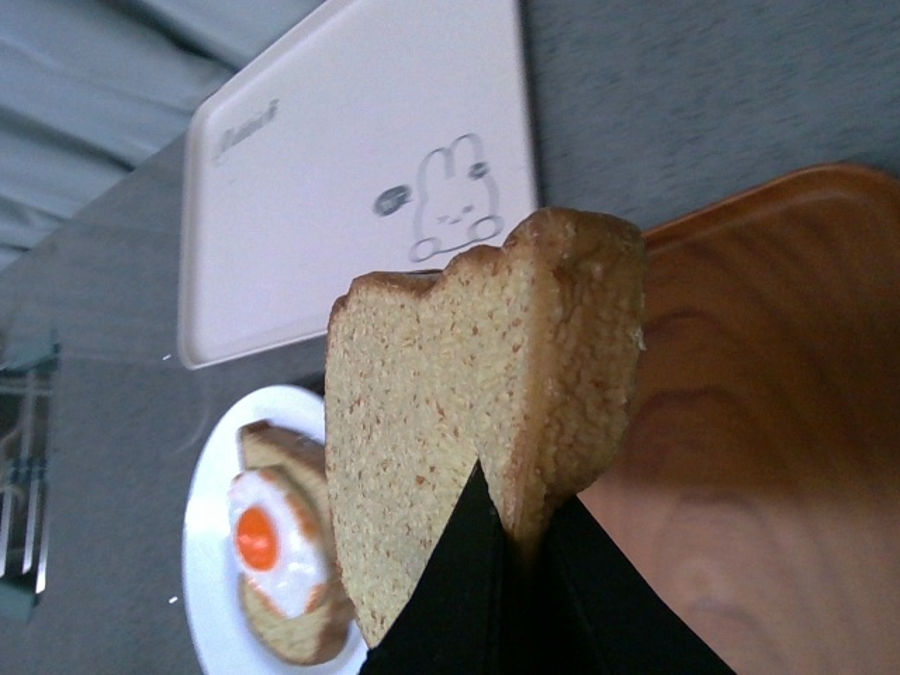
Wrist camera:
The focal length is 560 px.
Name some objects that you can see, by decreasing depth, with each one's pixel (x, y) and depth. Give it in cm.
gray cloth: [90, 90], 50.1 cm
white plate: [224, 643], 39.3 cm
white rabbit tray: [371, 134], 38.9 cm
fried egg: [276, 537], 33.2 cm
brown wooden tray: [754, 484], 21.9 cm

